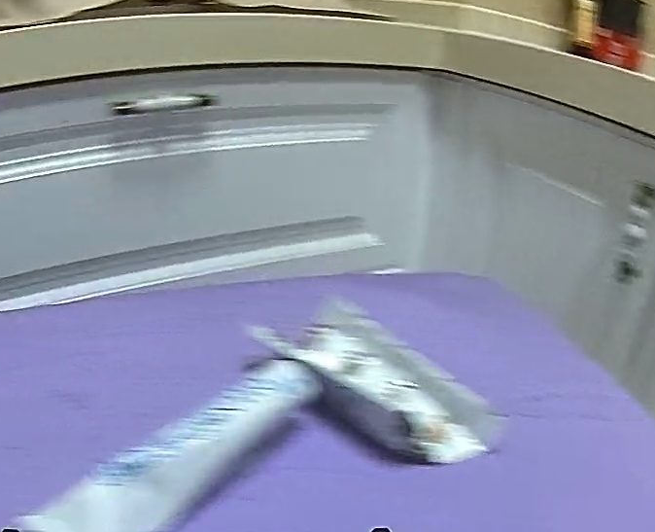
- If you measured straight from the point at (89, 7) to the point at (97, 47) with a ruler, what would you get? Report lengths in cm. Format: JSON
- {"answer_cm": 7.2}
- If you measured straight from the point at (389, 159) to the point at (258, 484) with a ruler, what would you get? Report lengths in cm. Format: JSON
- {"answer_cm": 70.1}
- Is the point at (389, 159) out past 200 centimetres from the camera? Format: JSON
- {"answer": false}
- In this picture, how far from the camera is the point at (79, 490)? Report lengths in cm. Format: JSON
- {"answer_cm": 18.9}
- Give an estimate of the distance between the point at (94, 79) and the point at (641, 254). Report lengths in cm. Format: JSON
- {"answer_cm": 63.2}
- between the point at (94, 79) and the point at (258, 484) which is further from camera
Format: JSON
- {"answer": "point at (94, 79)"}
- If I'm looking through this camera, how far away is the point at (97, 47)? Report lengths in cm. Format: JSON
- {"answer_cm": 58.0}
